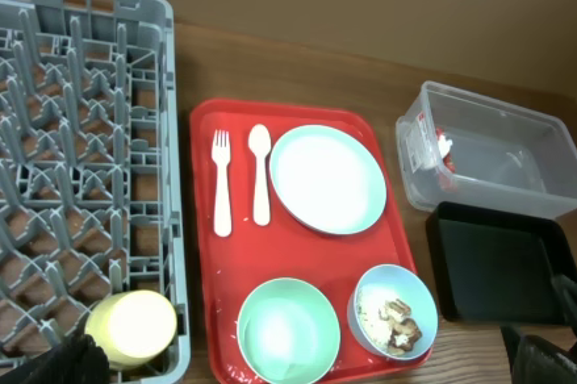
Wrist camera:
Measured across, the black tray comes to 18.0 cm.
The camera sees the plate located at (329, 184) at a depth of 63.6 cm.
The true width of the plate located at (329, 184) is 18.3 cm.
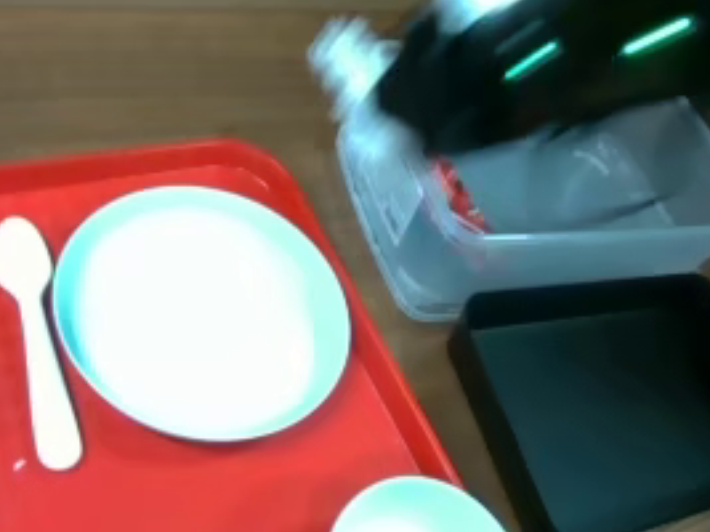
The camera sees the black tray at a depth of 64.6 cm.
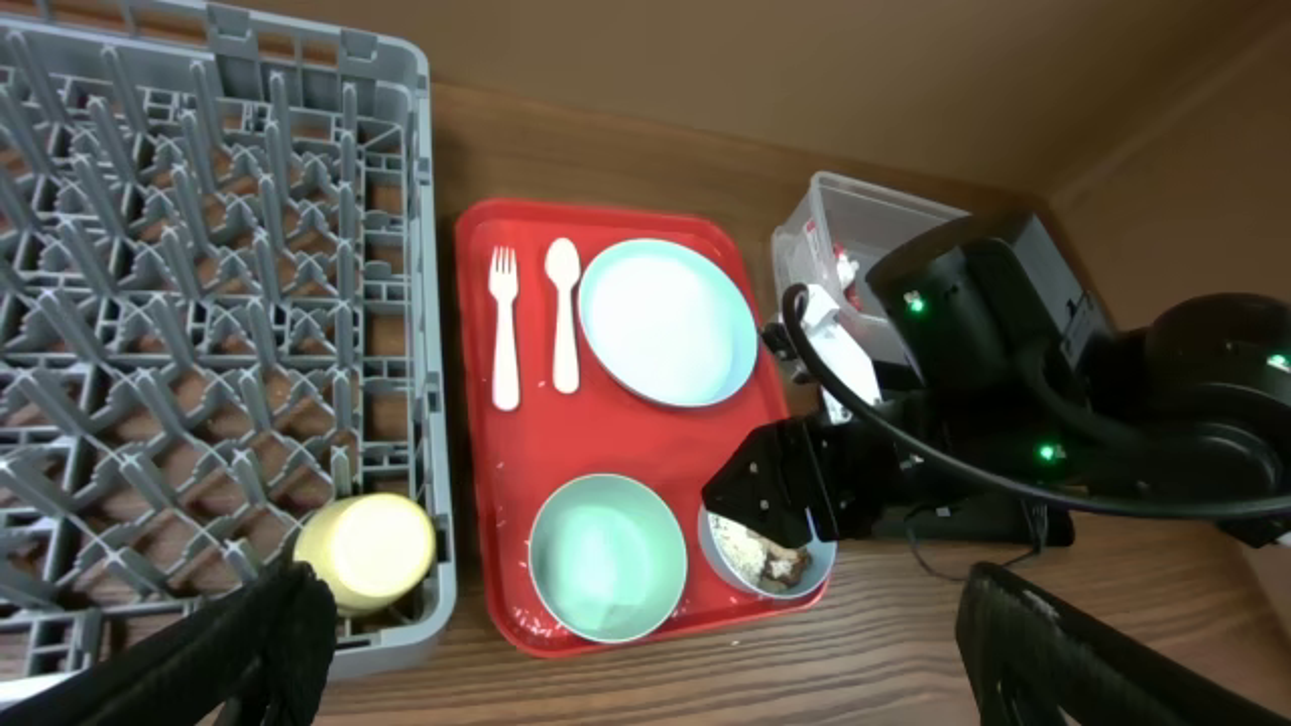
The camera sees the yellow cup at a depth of 35.8 cm.
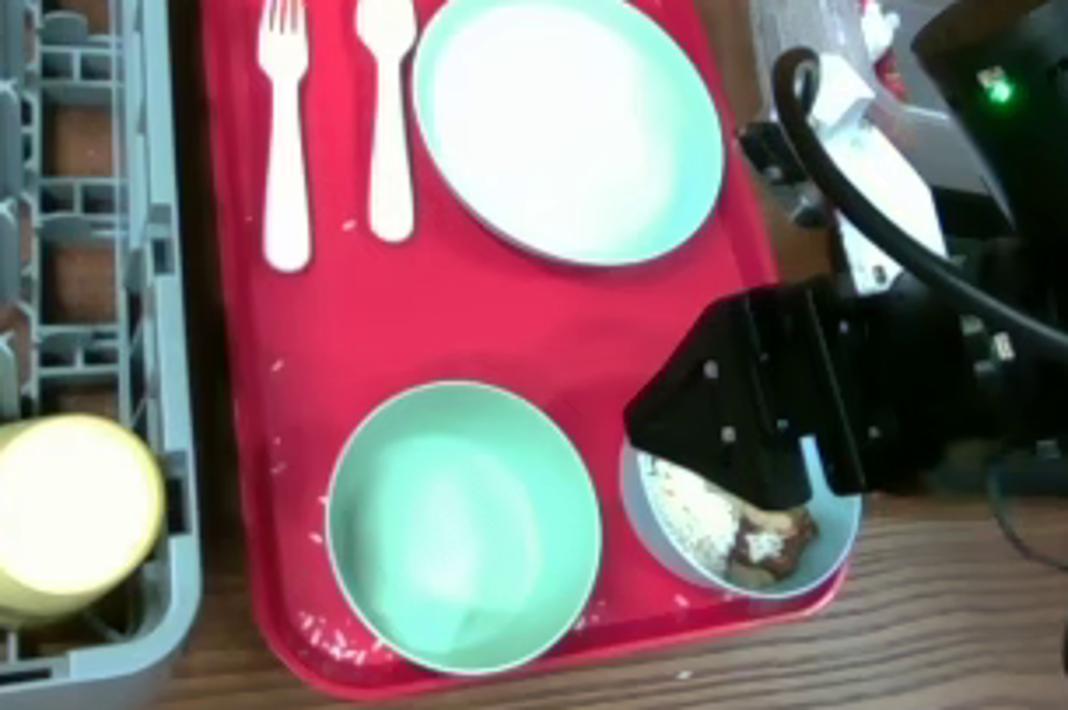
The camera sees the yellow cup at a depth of 35.8 cm.
